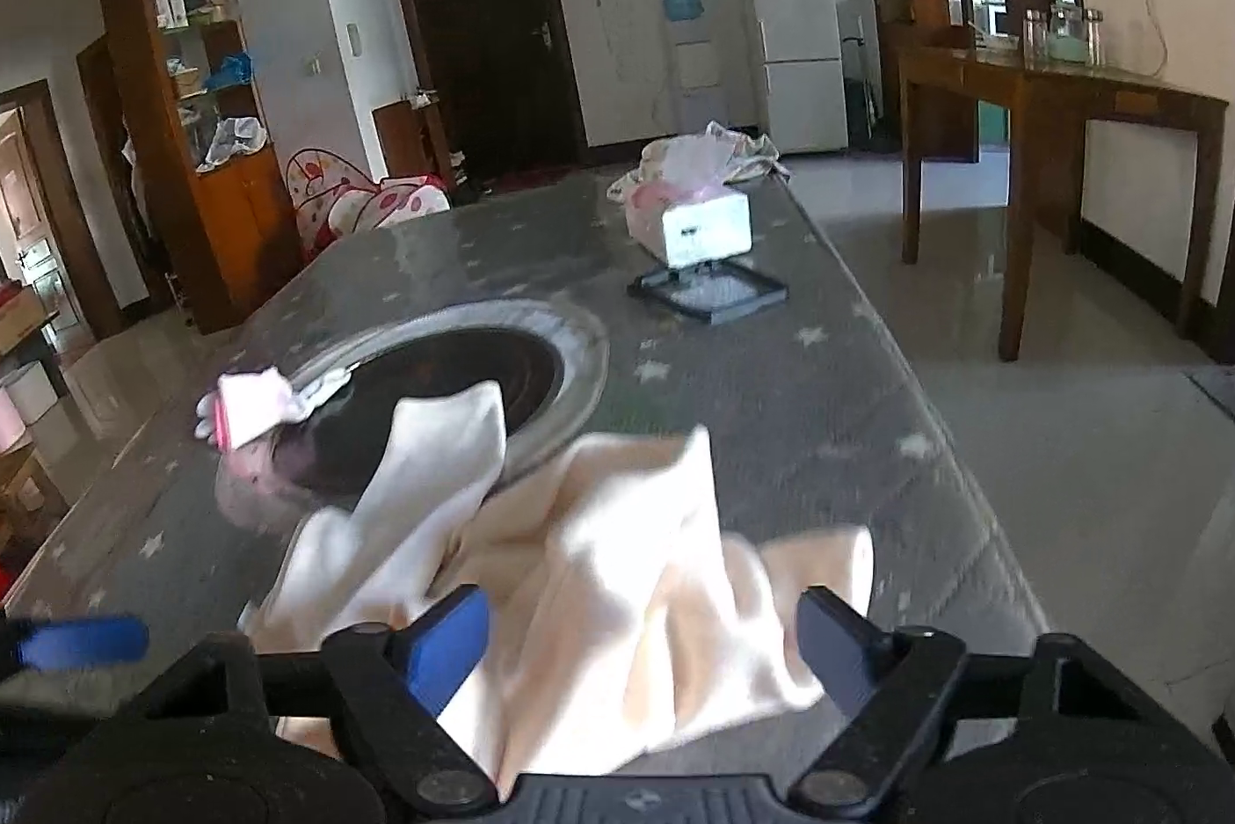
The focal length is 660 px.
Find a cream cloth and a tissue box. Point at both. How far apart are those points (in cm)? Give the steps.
Cream cloth: pixel (640, 629), depth ≈ 19.4 cm
Tissue box: pixel (708, 228), depth ≈ 56.8 cm
Difference in the image plane ≈ 25.5 cm
Depth difference = 56.8 - 19.4 = 37.4 cm
Straight-line distance = sqrt(difference in the image plane^2 + depth difference^2) = sqrt(25.5^2 + 37.4^2) = 45.3 cm
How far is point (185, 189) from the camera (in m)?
2.504
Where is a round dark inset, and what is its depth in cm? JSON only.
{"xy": [332, 454], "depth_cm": 42.7}
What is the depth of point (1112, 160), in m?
1.736
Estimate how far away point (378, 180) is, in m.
3.357
